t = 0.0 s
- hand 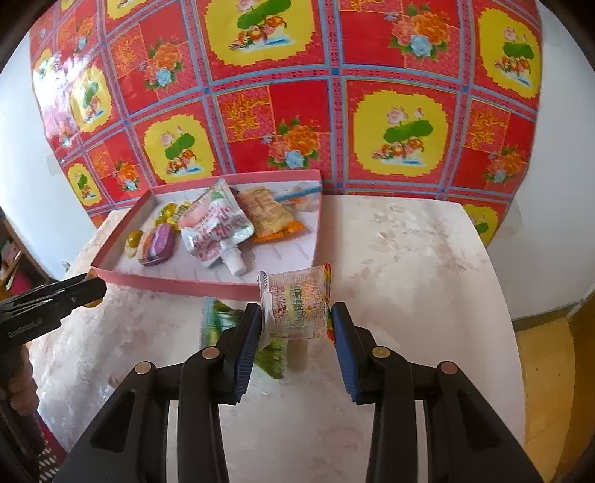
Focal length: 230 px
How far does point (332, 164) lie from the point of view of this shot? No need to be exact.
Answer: 272mm
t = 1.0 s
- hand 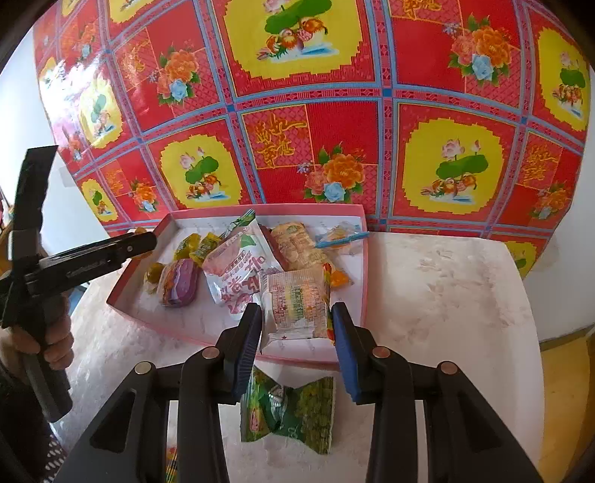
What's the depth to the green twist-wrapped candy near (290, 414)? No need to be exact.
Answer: 110mm
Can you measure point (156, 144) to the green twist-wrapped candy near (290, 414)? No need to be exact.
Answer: 314mm
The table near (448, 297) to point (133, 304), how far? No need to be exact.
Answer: 353mm
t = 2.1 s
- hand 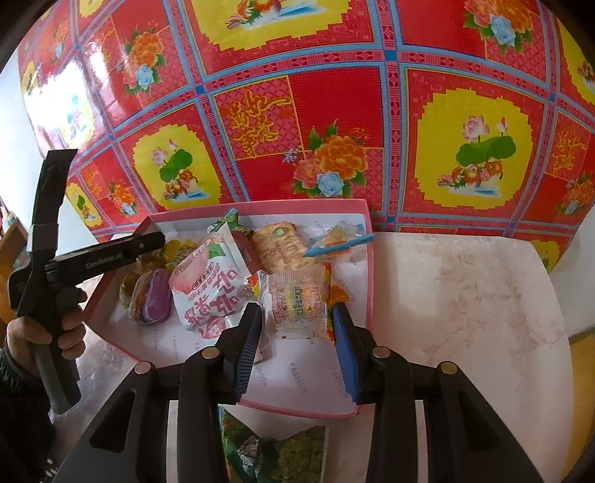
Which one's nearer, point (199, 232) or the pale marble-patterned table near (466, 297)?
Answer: the pale marble-patterned table near (466, 297)
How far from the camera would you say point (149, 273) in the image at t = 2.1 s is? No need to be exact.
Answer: 207mm
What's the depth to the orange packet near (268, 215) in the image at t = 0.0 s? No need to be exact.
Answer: 240mm
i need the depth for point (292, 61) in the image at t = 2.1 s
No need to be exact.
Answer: 125mm
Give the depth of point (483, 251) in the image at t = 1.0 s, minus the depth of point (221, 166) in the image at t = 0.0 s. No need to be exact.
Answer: -89mm
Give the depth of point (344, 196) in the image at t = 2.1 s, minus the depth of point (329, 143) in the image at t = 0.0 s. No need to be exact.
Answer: -51mm
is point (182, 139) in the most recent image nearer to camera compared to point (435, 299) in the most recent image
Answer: no
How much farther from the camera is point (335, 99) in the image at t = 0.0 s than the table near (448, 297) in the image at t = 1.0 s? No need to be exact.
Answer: 36mm
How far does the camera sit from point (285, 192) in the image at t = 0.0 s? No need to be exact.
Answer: 300mm
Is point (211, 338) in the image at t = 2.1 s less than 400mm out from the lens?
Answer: yes
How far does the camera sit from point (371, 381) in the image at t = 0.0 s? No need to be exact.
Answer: 64mm
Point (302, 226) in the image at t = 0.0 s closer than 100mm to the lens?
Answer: no
